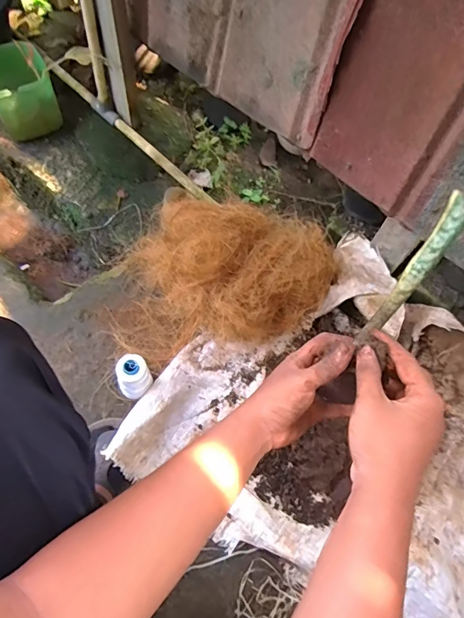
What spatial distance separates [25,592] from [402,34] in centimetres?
70.6

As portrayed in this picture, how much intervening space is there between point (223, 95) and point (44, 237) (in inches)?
22.65

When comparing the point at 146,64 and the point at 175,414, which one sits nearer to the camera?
the point at 175,414

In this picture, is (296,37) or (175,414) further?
(175,414)

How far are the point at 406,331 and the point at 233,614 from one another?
23.28 inches

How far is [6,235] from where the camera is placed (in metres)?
1.047

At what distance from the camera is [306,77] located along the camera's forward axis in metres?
0.652

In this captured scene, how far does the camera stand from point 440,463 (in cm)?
76.1

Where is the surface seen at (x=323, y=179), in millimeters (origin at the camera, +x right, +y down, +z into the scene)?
(226, -318, 1032)

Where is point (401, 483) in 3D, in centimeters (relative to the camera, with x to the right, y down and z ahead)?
(13.6, 14.0, 33.6)

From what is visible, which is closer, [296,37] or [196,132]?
[296,37]

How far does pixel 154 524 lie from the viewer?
1.123ft

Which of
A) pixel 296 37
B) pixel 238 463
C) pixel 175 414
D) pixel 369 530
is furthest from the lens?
pixel 175 414

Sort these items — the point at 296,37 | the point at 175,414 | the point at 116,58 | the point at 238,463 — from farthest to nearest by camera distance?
the point at 116,58 > the point at 175,414 > the point at 296,37 > the point at 238,463

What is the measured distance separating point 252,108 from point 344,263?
1.168 feet

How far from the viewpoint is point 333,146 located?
70.5 centimetres

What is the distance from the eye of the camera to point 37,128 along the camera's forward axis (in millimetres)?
991

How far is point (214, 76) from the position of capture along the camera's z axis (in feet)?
2.504

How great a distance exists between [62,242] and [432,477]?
3.136 ft

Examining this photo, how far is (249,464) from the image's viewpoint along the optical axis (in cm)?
41.5

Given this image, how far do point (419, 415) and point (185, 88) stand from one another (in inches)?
40.60

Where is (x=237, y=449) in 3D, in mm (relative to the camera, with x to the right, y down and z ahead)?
(5, 138, 412)

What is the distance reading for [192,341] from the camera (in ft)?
2.654
